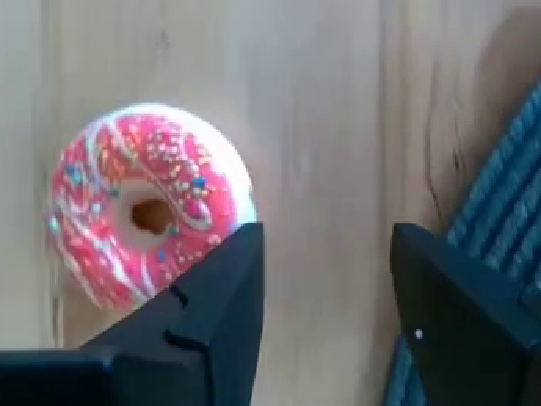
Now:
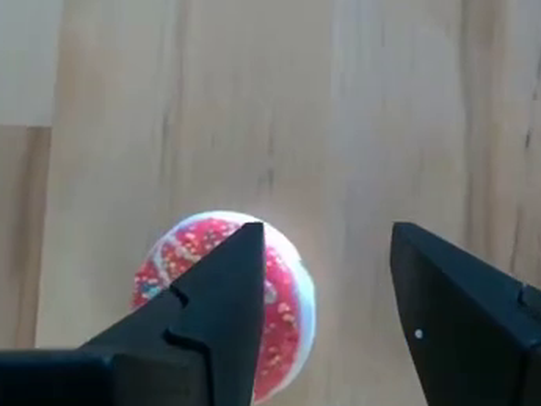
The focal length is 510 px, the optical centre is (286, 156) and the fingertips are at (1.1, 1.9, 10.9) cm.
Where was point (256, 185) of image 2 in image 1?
[150, 51]
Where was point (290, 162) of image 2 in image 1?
[188, 23]
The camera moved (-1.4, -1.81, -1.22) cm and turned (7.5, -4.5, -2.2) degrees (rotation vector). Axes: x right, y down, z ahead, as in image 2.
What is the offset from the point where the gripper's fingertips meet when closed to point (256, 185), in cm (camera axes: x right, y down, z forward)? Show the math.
In image 1: (150, 51)
Lens distortion: small
With the camera's turn undone = (150, 51) rotated by (-7.5, 4.5, 2.2) degrees = (197, 116)
Shift in y = 116 − 185 = -69 px
Pixels from centre = 116 − 156 = -40 px
Depth = (focal length × move down − pixels from centre × move ahead) ÷ shift = (510 × (-1.81) − (-40) × (-1.22)) ÷ (-69) = (-923.1 − 48.8) ÷ (-69) = -971.9 ÷ (-69) = 14.1 cm
Right of the camera = (x − centre x) × depth ÷ focal length = (256 − 286) × 14.1 ÷ 510 = -0.8 cm
Down from the camera = (y − centre y) × depth ÷ focal length = (185 − 156) × 14.1 ÷ 510 = 0.8 cm
Offset = (right, down, depth) − fingertips = (-0.8, 0.8, 14.1) − (1.1, 1.9, 10.9) = (-1.9, -1.1, 3.2) cm
Between the fingers? no
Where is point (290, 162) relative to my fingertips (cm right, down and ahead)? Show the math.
In image 1: (188, 23)
Lens distortion: small
With the camera's turn undone = (188, 23) rotated by (-7.5, 4.5, 2.2) degrees = (235, 91)
Shift in y = 91 − 162 = -71 px
Pixels from centre = 91 − 156 = -65 px
Depth = (focal length × move down − pixels from centre × move ahead) ÷ shift = (510 × (-1.81) − (-65) × (-1.22)) ÷ (-71) = (-923.1 − 79.3) ÷ (-71) = -1002.4 ÷ (-71) = 14.1 cm
Right of the camera = (x − centre x) × depth ÷ focal length = (290 − 286) × 14.1 ÷ 510 = 0.1 cm
Down from the camera = (y − centre y) × depth ÷ focal length = (162 − 156) × 14.1 ÷ 510 = 0.2 cm
Offset = (right, down, depth) − fingertips = (0.1, 0.2, 14.1) − (1.1, 1.9, 10.9) = (-1.0, -1.7, 3.2) cm
Between the fingers? no
